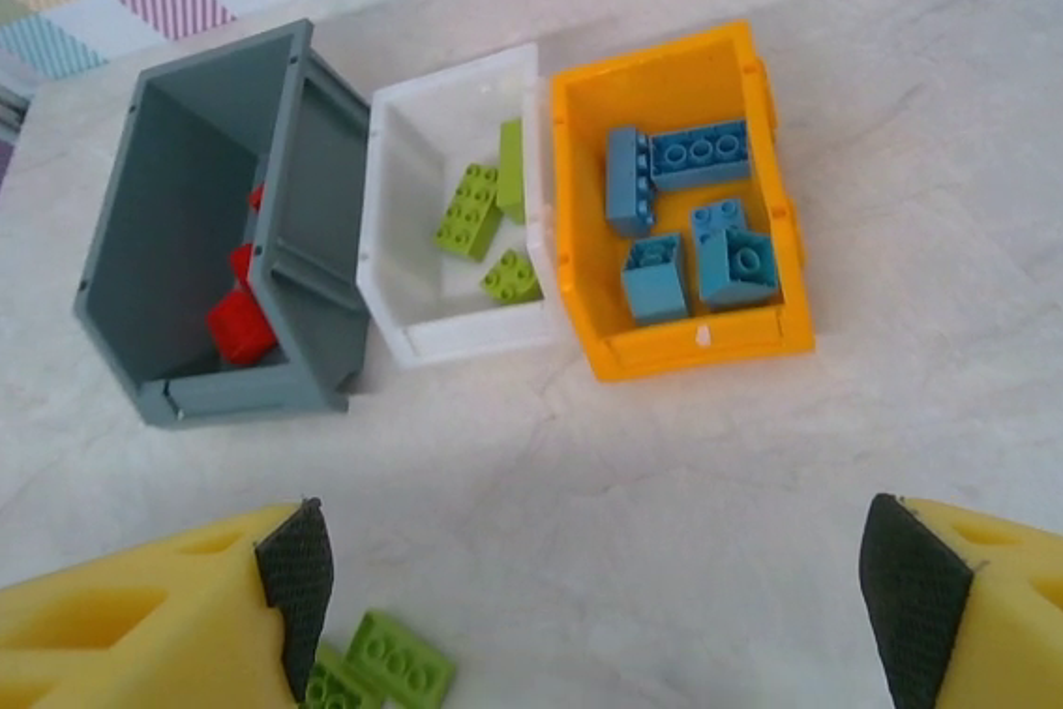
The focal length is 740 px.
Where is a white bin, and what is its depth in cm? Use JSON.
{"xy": [434, 126], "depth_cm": 51.4}
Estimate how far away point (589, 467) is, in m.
0.425
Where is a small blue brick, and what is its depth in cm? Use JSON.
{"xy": [655, 282], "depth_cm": 41.4}
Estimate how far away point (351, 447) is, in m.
0.487
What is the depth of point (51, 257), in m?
0.682
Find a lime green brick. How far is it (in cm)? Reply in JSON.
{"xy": [471, 216], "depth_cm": 49.5}
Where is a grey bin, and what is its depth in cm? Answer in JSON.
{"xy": [229, 119], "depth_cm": 57.1}
